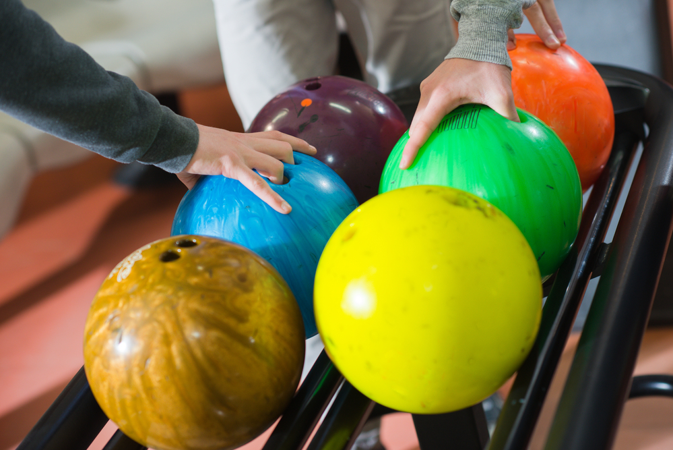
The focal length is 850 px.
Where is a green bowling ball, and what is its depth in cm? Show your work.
Pixel: (502, 175)
Edge pixels: (407, 132), (581, 215)
Size in the image = √((581 - 407)² + (215 - 132)²) = 193 px
Actual size ≈ 21.2 cm
Distance from the camera = focal length · actual size / size in the image = 850 · 21.2 / 193 = 93.4 cm
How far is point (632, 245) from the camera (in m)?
0.901
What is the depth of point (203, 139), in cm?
100.1
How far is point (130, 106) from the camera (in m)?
0.944
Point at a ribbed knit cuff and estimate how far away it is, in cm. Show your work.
Pixel: (484, 34)
Edge pixels: (464, 58), (505, 9)
Size in the image = √((505 - 464)² + (58 - 9)²) = 64 px
Actual size ≈ 7.9 cm
Distance from the camera = focal length · actual size / size in the image = 850 · 7.9 / 64 = 104.9 cm
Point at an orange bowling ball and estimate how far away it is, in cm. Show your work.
Pixel: (566, 100)
Edge pixels: (521, 34), (605, 164)
Size in the image = √((605 - 521)² + (164 - 34)²) = 155 px
Actual size ≈ 19.7 cm
Distance from the camera = focal length · actual size / size in the image = 850 · 19.7 / 155 = 108.0 cm
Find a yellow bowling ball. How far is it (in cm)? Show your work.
Pixel: (427, 299)
Edge pixels: (340, 226), (514, 372)
Size in the image = √((514 - 340)² + (372 - 226)²) = 227 px
Actual size ≈ 21.4 cm
Distance from the camera = focal length · actual size / size in the image = 850 · 21.4 / 227 = 80.1 cm
